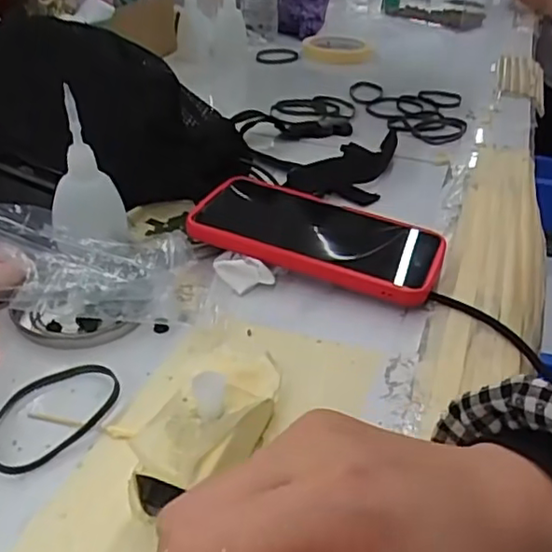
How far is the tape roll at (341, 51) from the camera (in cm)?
96.2
